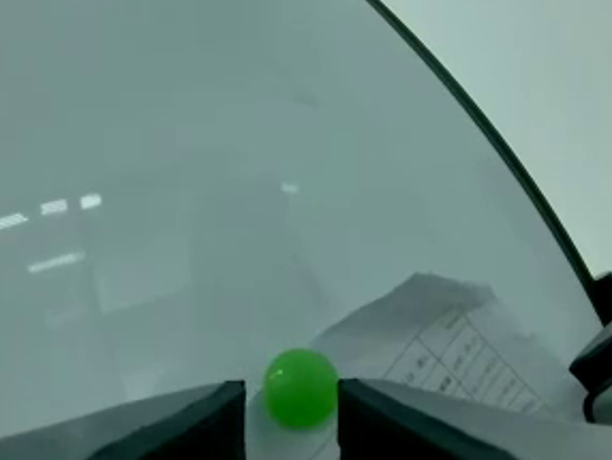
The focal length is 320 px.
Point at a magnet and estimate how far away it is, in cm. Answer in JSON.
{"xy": [296, 390], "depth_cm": 11.2}
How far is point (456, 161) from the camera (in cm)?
22.5
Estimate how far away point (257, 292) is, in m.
0.14
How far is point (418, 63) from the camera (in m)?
0.28
